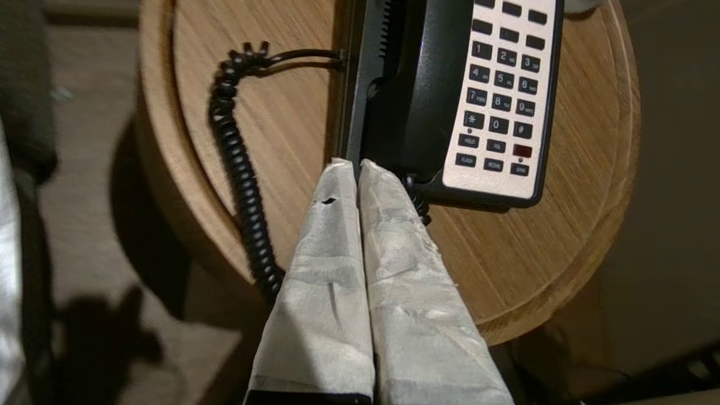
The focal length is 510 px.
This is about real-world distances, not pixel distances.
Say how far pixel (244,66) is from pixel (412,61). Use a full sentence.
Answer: Measured point to point, pixel (244,66) and pixel (412,61) are 10.0 cm apart.
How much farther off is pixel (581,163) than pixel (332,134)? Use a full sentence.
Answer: Along the optical axis, pixel (581,163) is offset behind pixel (332,134) by 10.8 cm.
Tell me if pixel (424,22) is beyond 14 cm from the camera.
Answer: yes
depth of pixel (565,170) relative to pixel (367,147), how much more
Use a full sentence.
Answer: The front-to-back separation from pixel (367,147) back to pixel (565,170) is 12.7 cm.
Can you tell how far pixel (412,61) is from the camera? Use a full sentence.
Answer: The depth of pixel (412,61) is 29.1 cm.
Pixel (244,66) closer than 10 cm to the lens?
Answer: no
